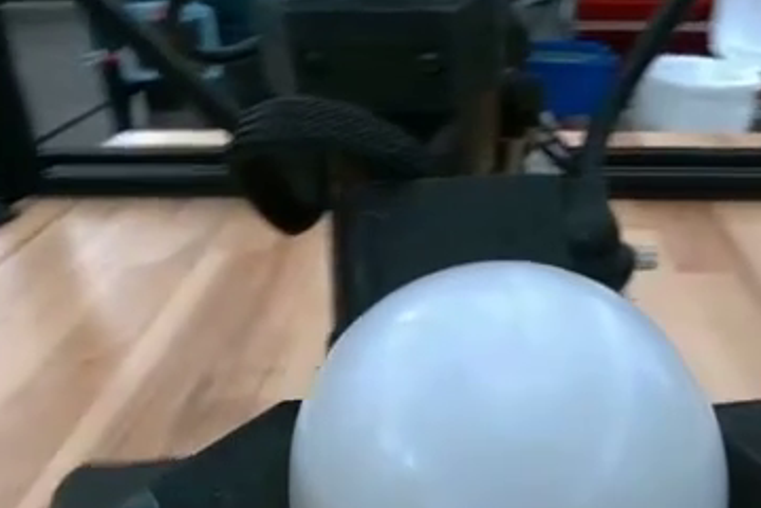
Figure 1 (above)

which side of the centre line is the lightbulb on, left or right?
right
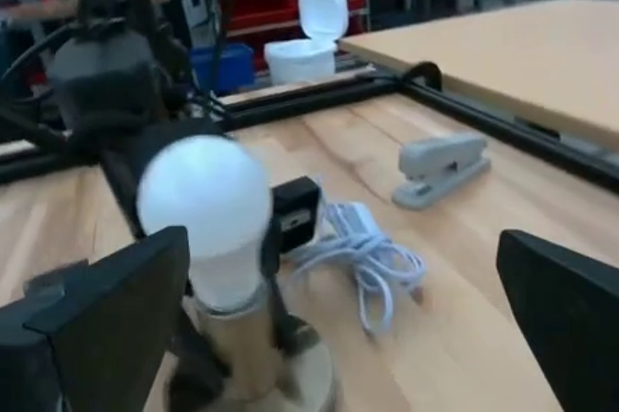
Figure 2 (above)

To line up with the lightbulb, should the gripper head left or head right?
left
